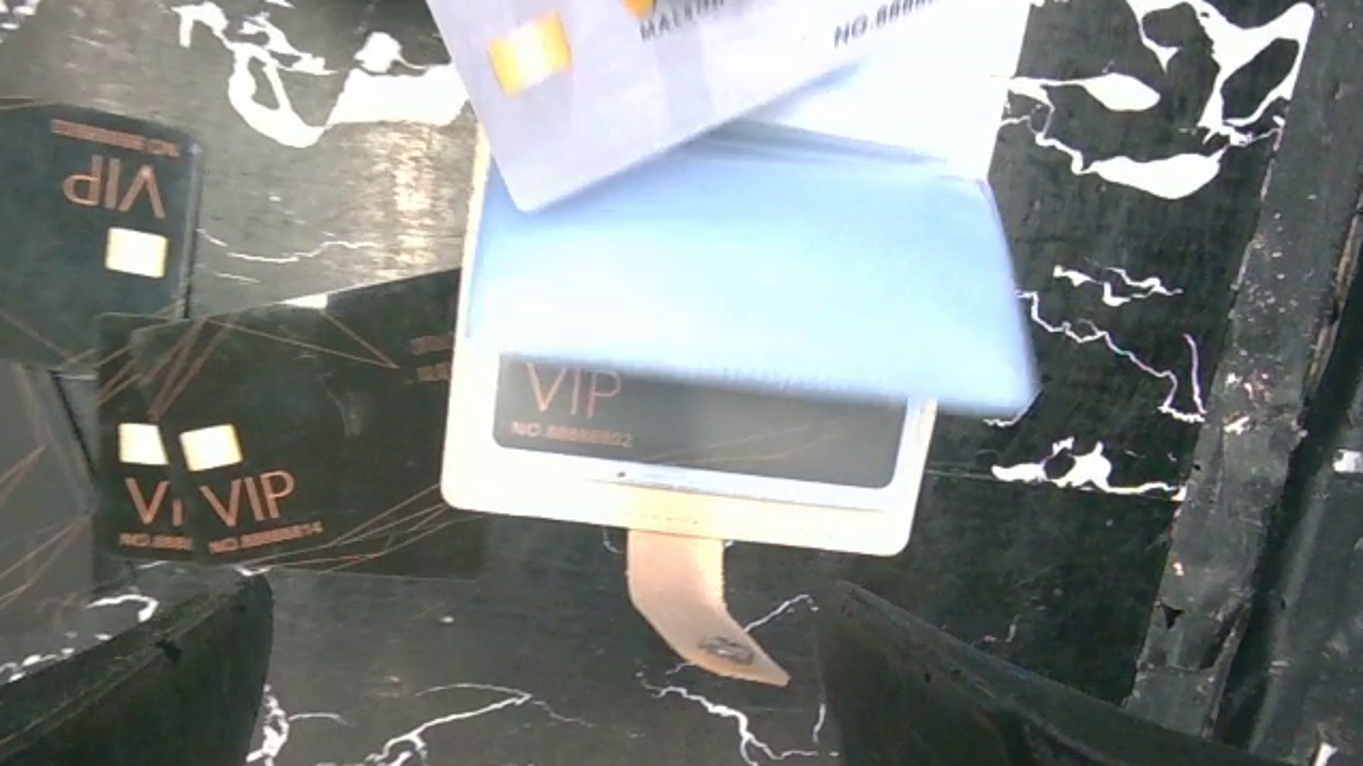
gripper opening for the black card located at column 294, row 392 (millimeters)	60
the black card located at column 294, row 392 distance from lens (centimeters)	20.0
